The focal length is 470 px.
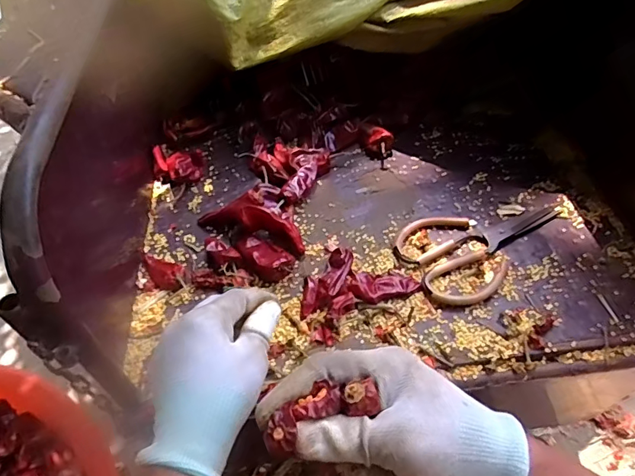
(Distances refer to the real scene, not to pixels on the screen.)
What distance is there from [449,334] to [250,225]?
0.24m

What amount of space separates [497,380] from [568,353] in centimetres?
7.2

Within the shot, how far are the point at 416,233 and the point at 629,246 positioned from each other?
21.9 cm

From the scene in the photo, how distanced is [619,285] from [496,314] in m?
0.13

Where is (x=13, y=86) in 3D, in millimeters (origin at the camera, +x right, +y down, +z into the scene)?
(-234, -116, 361)

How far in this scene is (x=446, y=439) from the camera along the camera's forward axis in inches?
9.30

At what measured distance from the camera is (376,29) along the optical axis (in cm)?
59.0

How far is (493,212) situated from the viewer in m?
0.55

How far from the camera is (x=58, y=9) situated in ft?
1.45

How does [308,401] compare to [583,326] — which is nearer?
[308,401]

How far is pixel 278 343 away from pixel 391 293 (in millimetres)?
122

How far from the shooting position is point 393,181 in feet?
1.93

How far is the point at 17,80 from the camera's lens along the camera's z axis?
0.37 m

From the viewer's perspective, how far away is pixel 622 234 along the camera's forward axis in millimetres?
506

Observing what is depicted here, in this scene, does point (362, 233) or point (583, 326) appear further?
point (362, 233)

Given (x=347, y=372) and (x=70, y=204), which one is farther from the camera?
(x=70, y=204)

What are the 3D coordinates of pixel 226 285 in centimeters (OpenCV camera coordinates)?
(-9.5, 4.9, 49.2)

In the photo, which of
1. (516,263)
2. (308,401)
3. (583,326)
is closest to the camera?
(308,401)

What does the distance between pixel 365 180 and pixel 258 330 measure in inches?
12.01

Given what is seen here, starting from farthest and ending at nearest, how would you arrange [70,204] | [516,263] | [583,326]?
[70,204], [516,263], [583,326]

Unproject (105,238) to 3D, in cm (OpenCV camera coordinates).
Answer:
(-25.1, 0.0, 55.6)

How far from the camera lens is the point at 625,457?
0.74m

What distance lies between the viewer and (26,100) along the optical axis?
0.34m
